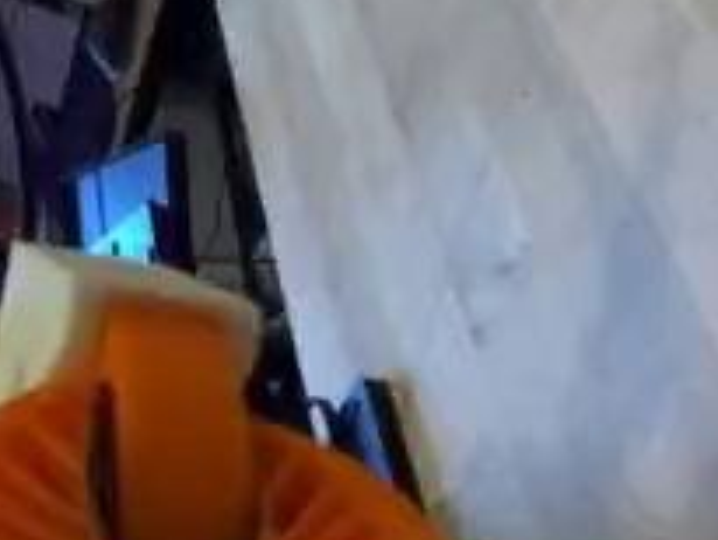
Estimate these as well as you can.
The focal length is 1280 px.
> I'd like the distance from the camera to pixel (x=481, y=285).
0.443 meters
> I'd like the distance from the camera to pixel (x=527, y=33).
0.437 meters
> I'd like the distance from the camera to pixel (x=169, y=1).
1.395 meters
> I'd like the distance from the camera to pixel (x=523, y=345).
0.413 meters
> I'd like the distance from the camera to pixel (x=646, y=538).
0.344 meters
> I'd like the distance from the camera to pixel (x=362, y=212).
0.545 meters
